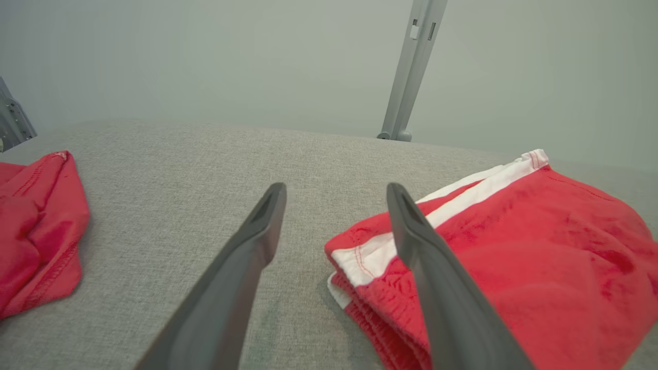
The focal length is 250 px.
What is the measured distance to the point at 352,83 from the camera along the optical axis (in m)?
0.59

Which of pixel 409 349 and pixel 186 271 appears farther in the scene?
pixel 186 271

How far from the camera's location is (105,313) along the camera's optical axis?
0.14 meters

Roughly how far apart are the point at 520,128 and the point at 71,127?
92.9 cm

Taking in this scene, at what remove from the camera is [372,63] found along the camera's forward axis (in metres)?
0.57

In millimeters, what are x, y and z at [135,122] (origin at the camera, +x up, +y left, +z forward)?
(73, 261, 331)

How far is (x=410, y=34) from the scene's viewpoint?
54.1cm

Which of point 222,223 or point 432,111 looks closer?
point 222,223

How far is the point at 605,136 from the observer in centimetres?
68.3

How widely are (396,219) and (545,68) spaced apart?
0.74m

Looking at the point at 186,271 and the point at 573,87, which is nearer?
the point at 186,271

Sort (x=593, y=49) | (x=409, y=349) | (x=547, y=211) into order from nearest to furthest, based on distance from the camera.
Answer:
(x=409, y=349) → (x=547, y=211) → (x=593, y=49)

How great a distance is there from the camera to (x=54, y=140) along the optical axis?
27.9 centimetres

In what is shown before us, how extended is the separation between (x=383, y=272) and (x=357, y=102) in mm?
535

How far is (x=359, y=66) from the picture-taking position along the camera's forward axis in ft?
1.88

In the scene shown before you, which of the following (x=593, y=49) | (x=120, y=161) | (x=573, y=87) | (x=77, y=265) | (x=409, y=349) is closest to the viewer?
(x=409, y=349)

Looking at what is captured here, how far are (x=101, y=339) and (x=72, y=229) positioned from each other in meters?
0.08

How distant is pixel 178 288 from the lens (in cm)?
15.1

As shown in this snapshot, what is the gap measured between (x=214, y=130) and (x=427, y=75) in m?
0.51

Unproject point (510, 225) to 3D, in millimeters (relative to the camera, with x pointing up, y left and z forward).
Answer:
(-41, -151, 207)

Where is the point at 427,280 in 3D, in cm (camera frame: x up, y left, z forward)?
(-2.9, -2.7, 6.9)

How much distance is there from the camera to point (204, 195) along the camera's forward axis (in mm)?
218

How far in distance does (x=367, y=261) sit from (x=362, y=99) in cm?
53.1
